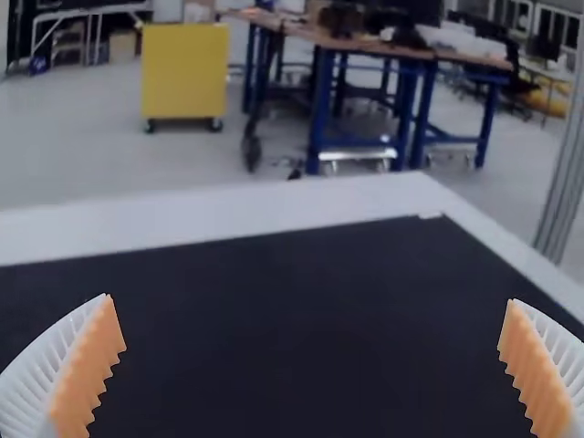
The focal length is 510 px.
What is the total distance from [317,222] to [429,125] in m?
3.526

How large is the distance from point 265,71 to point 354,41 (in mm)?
1245

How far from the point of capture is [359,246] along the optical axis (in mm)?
943

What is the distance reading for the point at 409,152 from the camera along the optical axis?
148.58 inches

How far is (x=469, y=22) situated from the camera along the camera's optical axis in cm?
405.0

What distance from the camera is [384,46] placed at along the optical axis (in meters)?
3.101

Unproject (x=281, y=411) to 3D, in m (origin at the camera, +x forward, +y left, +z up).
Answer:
(0.559, 0.039, -0.216)

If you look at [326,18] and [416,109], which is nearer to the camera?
[326,18]

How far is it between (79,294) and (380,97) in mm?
4319

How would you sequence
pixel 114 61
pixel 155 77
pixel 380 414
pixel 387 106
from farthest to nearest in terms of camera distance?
pixel 114 61 → pixel 387 106 → pixel 155 77 → pixel 380 414

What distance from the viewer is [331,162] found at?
3.572m

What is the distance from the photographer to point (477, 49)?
3.469 metres

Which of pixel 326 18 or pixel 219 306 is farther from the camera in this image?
pixel 326 18

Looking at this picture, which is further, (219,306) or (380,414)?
(219,306)

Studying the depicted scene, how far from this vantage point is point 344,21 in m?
3.094

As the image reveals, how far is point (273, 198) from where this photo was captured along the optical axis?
1.099 metres

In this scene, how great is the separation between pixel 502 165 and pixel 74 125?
12.267 feet

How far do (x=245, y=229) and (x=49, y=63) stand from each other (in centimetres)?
607.9

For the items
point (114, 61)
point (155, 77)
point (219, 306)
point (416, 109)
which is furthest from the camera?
point (114, 61)

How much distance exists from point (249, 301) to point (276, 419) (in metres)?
0.237

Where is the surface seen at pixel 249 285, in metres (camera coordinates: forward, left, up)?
(0.787, 0.103, -0.090)

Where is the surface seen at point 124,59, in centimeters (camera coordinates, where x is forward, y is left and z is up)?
(577.4, 246.7, 218.3)

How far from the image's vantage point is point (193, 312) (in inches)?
27.71
